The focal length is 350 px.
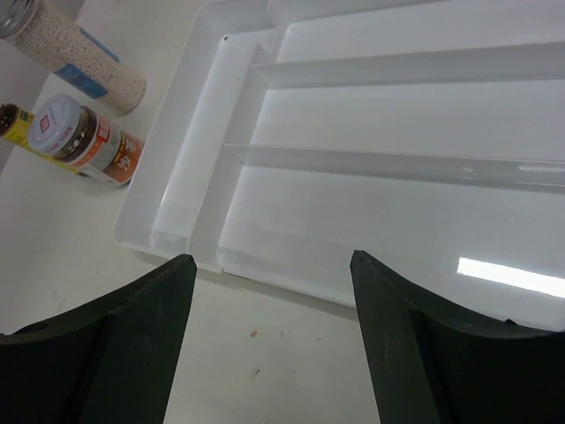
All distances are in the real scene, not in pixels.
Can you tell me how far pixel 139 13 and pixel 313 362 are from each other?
0.542 meters

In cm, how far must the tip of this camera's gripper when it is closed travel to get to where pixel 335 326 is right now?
11.9

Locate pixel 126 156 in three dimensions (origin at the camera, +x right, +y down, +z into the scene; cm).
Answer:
(-17.0, -6.3, 37.2)

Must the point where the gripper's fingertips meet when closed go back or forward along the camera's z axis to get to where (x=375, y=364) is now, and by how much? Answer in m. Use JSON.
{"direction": "back", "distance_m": 0.036}

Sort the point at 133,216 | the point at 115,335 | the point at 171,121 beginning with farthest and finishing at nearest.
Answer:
1. the point at 171,121
2. the point at 133,216
3. the point at 115,335

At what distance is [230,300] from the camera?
11.31 inches

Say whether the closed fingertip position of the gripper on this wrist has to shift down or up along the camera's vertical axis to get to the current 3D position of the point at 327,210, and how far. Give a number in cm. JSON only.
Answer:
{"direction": "up", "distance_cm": 2.3}

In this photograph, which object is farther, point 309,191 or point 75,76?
point 75,76

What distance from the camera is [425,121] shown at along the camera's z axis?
10.17 inches

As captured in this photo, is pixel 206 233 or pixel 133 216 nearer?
pixel 206 233

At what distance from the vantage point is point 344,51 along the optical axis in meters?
0.312

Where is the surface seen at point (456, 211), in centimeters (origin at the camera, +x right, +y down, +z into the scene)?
(11.5, -0.2, 23.0)

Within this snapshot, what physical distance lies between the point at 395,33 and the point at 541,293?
0.229 m

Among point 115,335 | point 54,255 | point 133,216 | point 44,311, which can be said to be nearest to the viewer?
point 115,335

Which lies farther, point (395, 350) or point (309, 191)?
point (309, 191)

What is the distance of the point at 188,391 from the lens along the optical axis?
0.278 metres

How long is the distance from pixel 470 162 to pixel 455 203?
2.8cm

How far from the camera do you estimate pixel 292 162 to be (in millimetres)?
294

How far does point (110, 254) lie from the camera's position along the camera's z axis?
0.371m

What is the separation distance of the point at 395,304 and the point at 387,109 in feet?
0.723

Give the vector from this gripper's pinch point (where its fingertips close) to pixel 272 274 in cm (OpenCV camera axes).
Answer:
(-0.4, 2.7, 12.6)

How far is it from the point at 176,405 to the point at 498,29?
384mm

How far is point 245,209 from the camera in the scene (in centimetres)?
30.5

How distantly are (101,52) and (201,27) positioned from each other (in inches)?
4.67

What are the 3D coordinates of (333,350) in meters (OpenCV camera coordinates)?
(0.034, 0.093, 0.239)

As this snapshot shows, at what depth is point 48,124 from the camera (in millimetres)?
325

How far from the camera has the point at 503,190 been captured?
0.725 feet
